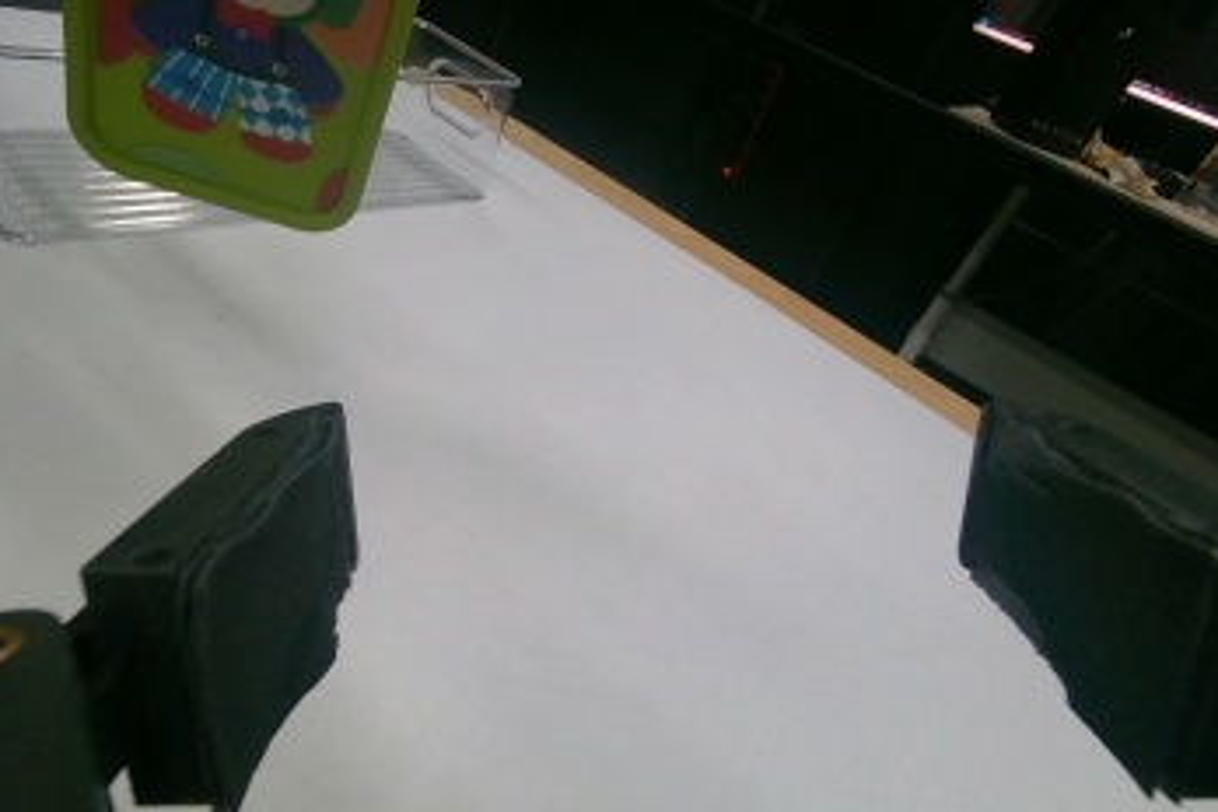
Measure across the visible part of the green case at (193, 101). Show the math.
Real size ≈ 7.9 cm
Opposite edges: (68, 101), (386, 101)
Size in the image = 386 - 68 = 318 px
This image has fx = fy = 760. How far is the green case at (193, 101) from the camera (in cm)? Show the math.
Distance from the camera = focal length * real size / size in the image = 760 * 7.9 / 318 = 18.9 cm
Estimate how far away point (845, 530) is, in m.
0.321
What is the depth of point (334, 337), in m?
0.307
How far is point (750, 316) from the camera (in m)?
0.461
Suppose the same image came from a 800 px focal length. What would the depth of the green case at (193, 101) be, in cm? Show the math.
Distance from the camera = focal length * real size / size in the image = 800 * 7.9 / 318 = 19.9 cm
